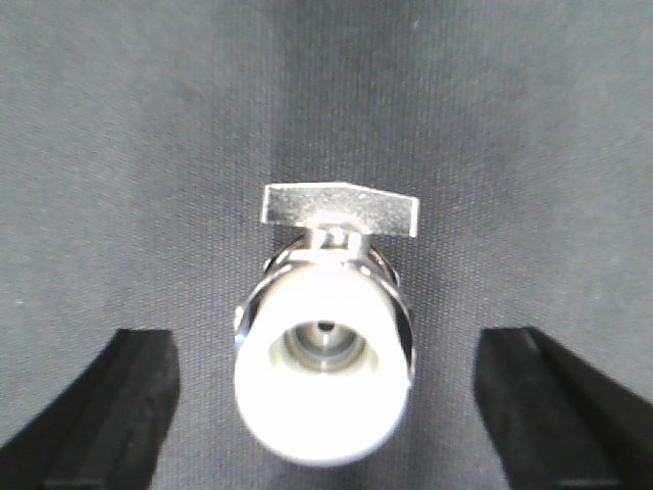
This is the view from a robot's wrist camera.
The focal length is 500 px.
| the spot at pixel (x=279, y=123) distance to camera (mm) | 202 |
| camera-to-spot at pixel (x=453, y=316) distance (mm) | 202 |
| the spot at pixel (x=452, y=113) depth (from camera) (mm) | 192 |
